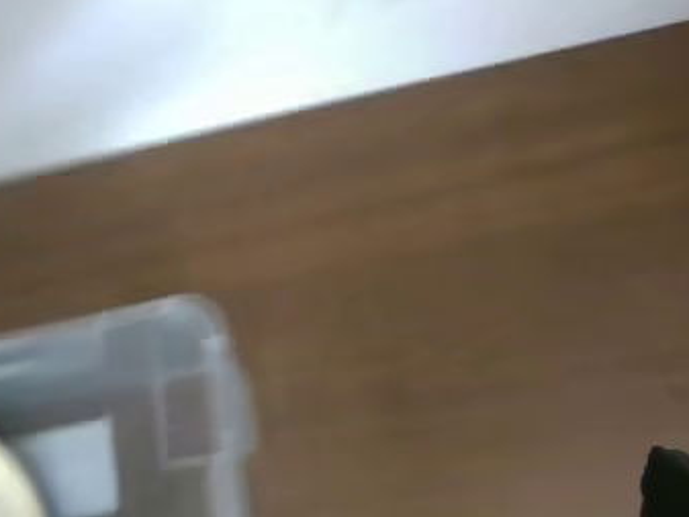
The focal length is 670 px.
Q: remaining TCP advance to the container located at <180, 383> in centimeters?
A: 36.3
Q: For alignment with the container located at <180, 383>, is a rightward move of the end effector required? (Y/N)
A: N
